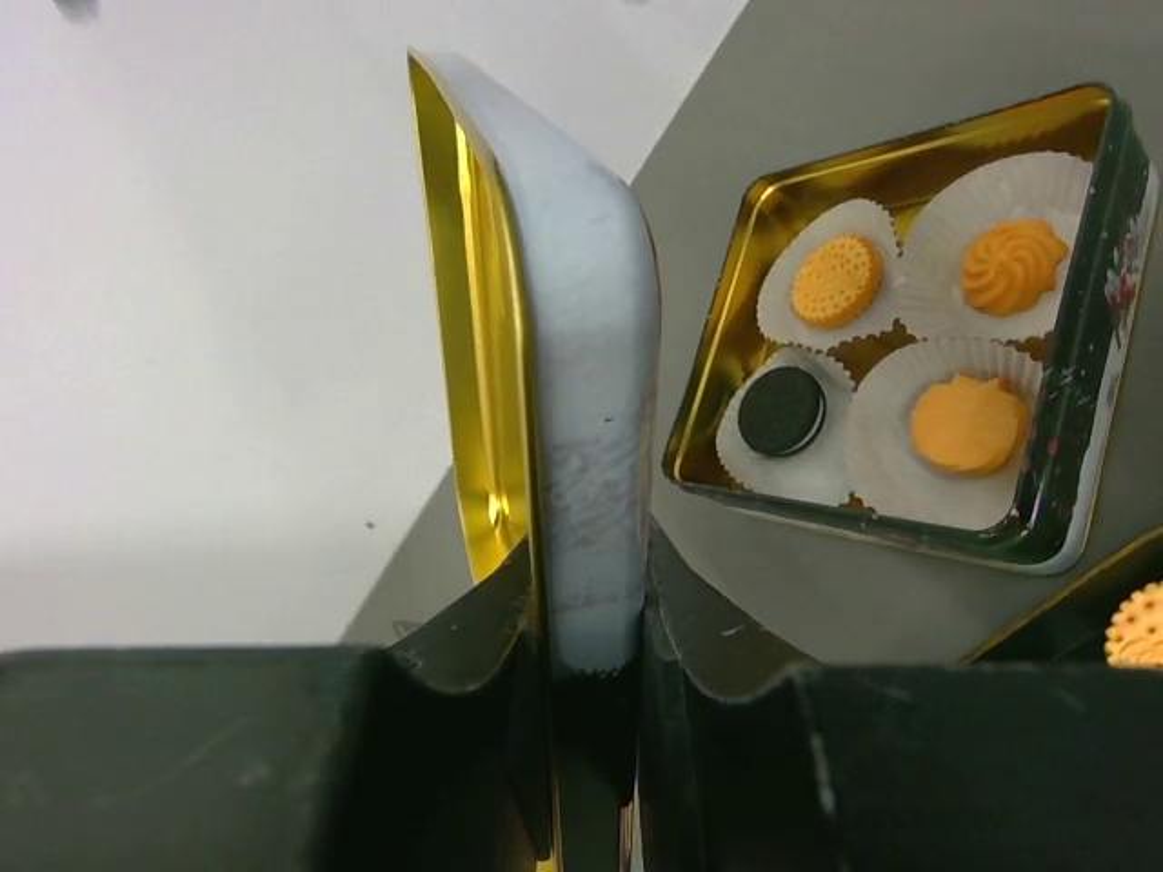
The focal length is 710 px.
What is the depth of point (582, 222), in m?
0.07
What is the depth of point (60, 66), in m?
0.41
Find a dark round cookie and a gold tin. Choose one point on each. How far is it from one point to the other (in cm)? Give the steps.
Dark round cookie: at (782, 407), depth ~ 35.6 cm
Gold tin: at (1083, 122), depth ~ 26.0 cm
Gap in the image plane ~ 13.4 cm
Depth gap = 35.6 - 26.0 = 9.6 cm
Straight-line distance = sqrt(gap in the image plane**2 + depth gap**2) = sqrt(13.4**2 + 9.6**2) = 16.5 cm
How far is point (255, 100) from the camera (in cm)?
45.6
